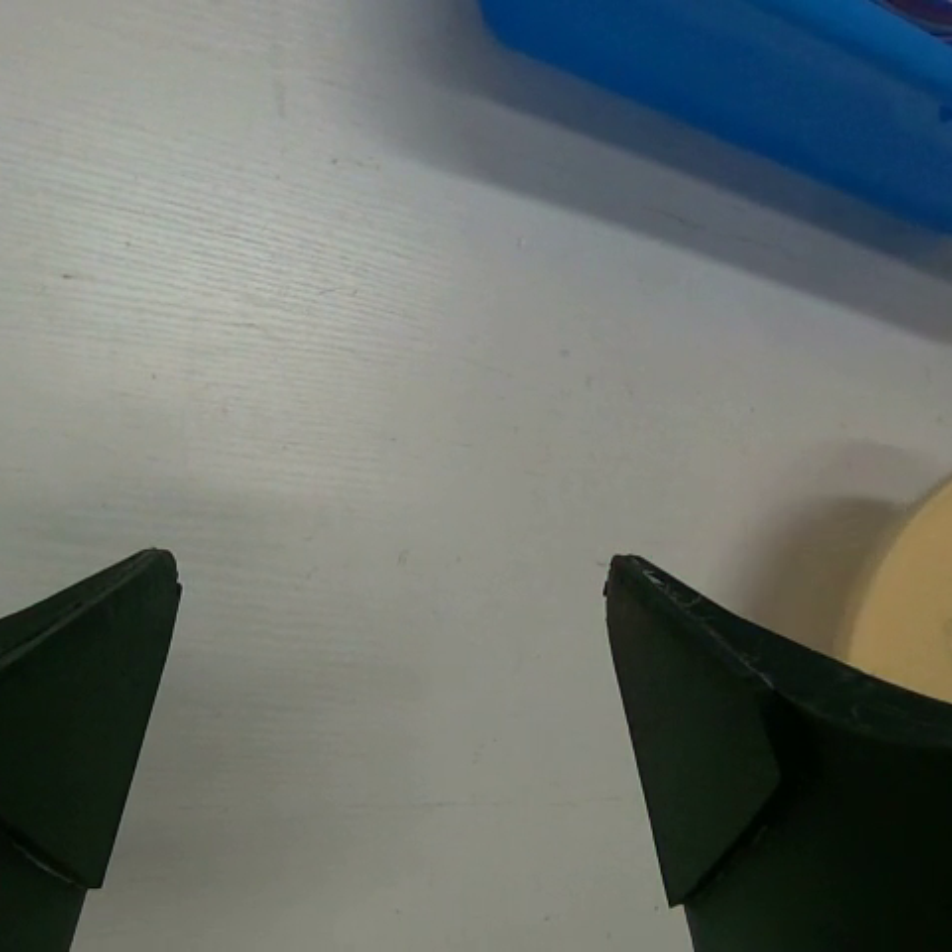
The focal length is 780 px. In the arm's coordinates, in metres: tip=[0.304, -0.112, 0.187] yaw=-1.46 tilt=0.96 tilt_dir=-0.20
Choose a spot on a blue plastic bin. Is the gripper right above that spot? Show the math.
Blue plastic bin: at (939, 129)
Spot straight below the gripper: (232, 528)
Gap right in the image ≈ 0.266 m
Gap up in the image ≈ 0.164 m
Image right, in the arm's axes = (cos(yaw), sin(yaw)) = (cos(-1.46), sin(-1.46)) = (0.111, -0.994)
Image up, in the arm's axes = (-sin(yaw), cos(yaw)) = (0.994, 0.111)
Move = gap right * image right + gap up * image up = 0.266 * (0.111, -0.994) + 0.164 * (0.994, 0.111) = (0.193, -0.246) m
Goal = tip + move = (0.304, -0.112) + (0.193, -0.246) = (0.497, -0.358) m
Distance to move = sqrt(0.193^2 + (-0.246)^2) = 0.313 m
Lined up (within 0.02 m)? 0.313 >= 0.02, so no
